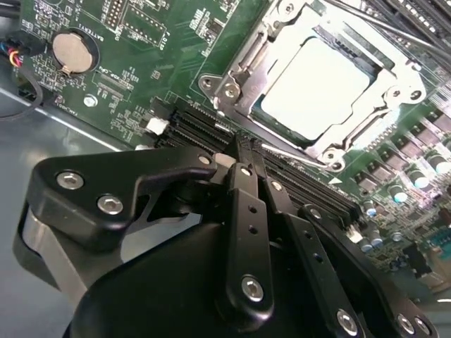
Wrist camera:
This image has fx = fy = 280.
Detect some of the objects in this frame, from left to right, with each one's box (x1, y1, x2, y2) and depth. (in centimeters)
1. green motherboard: [21, 0, 451, 270]; 14.2 cm
2. cylindrical capacitor: [359, 237, 373, 253]; 20.3 cm
3. cylindrical capacitor: [363, 201, 377, 217]; 18.3 cm
4. cylindrical capacitor: [368, 230, 383, 247]; 20.0 cm
5. cylindrical capacitor: [388, 185, 408, 203]; 17.3 cm
6. cylindrical capacitor: [389, 261, 400, 272]; 22.1 cm
7. cylindrical capacitor: [391, 232, 403, 242]; 20.3 cm
8. cylindrical capacitor: [397, 256, 408, 268]; 21.7 cm
9. cylindrical capacitor: [409, 170, 430, 189]; 16.5 cm
10. cylindrical capacitor: [428, 155, 451, 174]; 15.8 cm
11. cylindrical capacitor: [438, 208, 451, 228]; 18.5 cm

